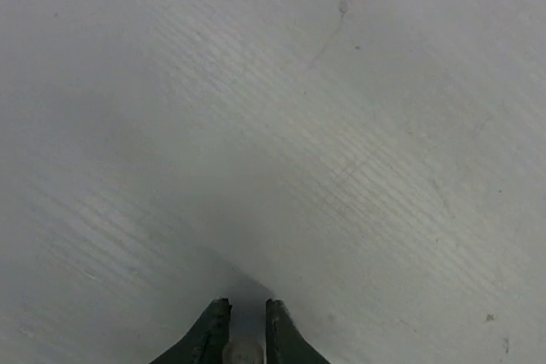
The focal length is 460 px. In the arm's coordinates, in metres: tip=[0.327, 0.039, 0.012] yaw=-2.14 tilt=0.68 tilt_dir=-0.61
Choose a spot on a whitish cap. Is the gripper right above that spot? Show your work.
Whitish cap: at (240, 359)
Spot straight below the gripper: (255, 308)
Error right in the image ≈ -0.004 m
Error up in the image ≈ -0.017 m
Image right, in the arm's axes = (cos(yaw), sin(yaw)) = (cos(-2.14), sin(-2.14)) = (-0.539, -0.842)
Image up, in the arm's axes = (-sin(yaw), cos(yaw)) = (0.842, -0.539)
Move = error right × image right + error up × image up = -0.004 × (-0.539, -0.842) + (-0.017) × (0.842, -0.539) = (-0.012, 0.013) m
New position = tip + move = (0.327, 0.039) + (-0.012, 0.013) = (0.315, 0.052) m
Length of the move = √((-0.012)² + 0.013²) = 0.018 m
Lined up (within 0.02 m)? 0.018 < 0.02, so yes
